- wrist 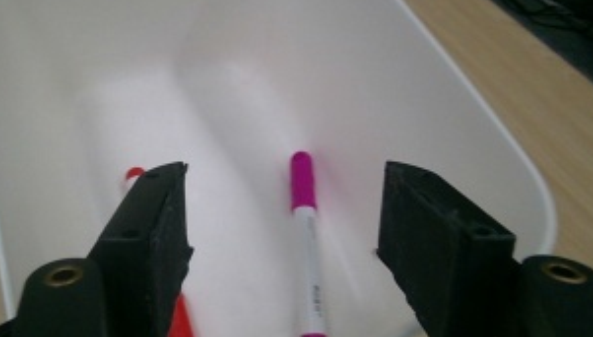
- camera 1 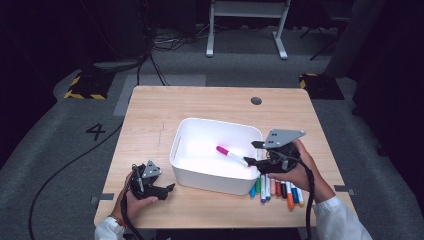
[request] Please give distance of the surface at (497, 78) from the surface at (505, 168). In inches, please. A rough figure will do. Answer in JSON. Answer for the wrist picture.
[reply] {"answer_in": 12}
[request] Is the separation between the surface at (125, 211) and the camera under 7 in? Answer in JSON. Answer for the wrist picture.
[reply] {"answer": true}
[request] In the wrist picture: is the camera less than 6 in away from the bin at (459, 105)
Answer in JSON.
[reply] {"answer": false}
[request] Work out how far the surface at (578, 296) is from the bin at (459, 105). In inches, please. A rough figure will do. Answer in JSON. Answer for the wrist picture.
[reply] {"answer_in": 5}
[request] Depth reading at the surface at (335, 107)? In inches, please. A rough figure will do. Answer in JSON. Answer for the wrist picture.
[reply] {"answer_in": 11}
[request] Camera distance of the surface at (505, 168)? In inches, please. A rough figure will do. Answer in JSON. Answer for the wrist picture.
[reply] {"answer_in": 7}
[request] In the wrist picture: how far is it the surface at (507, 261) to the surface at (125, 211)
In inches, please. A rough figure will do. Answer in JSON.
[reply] {"answer_in": 3}
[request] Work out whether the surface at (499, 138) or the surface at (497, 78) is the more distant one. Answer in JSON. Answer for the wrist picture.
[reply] {"answer": "surface at (497, 78)"}
